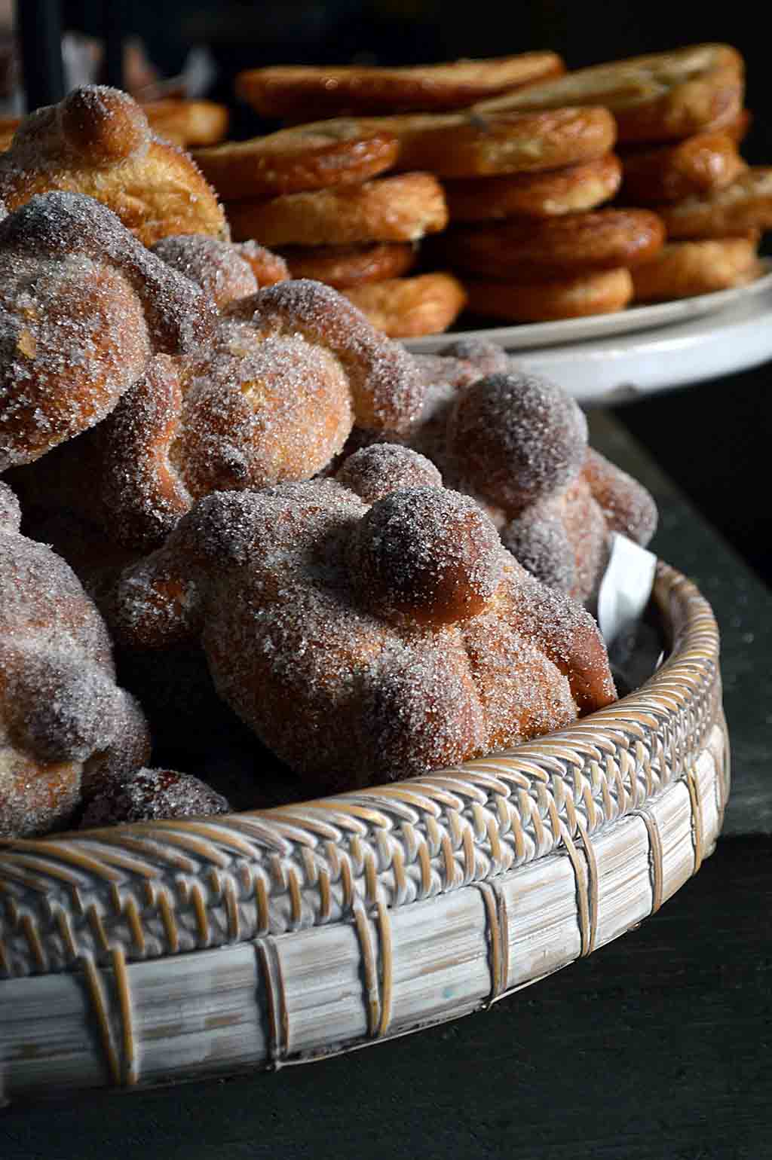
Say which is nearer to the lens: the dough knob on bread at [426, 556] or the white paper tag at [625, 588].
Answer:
the dough knob on bread
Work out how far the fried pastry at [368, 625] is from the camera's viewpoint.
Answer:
about 40.0 cm
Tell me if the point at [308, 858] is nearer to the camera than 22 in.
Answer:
yes
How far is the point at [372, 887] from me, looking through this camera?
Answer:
about 37.4 cm
